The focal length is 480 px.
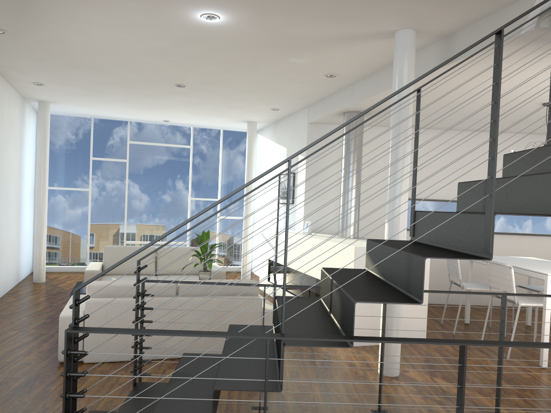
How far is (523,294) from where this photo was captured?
2729mm

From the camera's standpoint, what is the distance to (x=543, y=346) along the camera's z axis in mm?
1665

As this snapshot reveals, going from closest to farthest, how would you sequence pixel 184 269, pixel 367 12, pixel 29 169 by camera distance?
pixel 367 12
pixel 184 269
pixel 29 169

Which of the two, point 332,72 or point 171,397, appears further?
point 332,72

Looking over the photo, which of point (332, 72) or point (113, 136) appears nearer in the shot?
point (332, 72)

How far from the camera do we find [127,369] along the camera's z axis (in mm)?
3256

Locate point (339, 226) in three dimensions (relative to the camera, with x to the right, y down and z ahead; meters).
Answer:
(0.69, 0.08, 5.20)

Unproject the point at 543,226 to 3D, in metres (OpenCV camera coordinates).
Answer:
(3.45, 0.10, 6.16)

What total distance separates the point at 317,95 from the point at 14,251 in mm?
4173

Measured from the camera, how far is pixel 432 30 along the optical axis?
129 inches

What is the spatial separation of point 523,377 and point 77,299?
3154 mm

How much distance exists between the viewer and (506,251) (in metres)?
6.06

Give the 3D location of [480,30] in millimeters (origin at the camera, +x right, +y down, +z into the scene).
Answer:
(1313, -1204, 3051)

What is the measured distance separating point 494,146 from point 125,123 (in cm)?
681

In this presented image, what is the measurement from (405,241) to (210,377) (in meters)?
1.20

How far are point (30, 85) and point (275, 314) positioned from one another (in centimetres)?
456

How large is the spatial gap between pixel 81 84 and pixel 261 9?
3032 millimetres

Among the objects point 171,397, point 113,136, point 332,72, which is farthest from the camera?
point 113,136

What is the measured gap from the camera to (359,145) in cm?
510

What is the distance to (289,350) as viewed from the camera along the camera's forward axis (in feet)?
12.6

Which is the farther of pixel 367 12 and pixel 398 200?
pixel 398 200

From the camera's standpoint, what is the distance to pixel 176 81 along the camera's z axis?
4.95m

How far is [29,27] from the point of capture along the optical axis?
3547 millimetres
